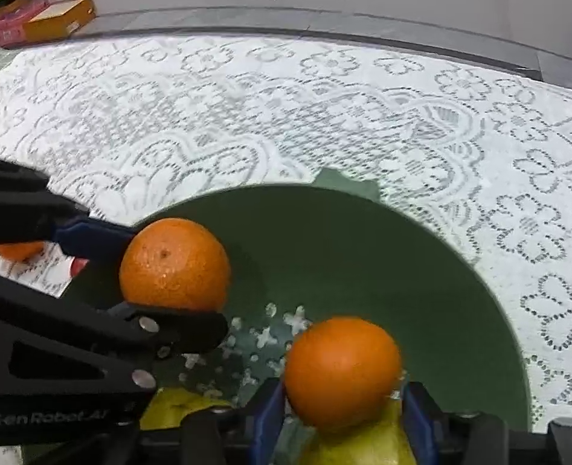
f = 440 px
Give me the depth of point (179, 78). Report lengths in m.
That's 0.465 m.
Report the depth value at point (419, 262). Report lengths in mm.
Roughly 196 mm from the viewpoint.
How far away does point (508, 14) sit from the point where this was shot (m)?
I'd say 1.325 m.
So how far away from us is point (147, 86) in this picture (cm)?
About 46.4 cm from the camera.
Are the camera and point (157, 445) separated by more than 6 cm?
Yes
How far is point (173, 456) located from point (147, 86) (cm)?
Close to 45.0 cm.
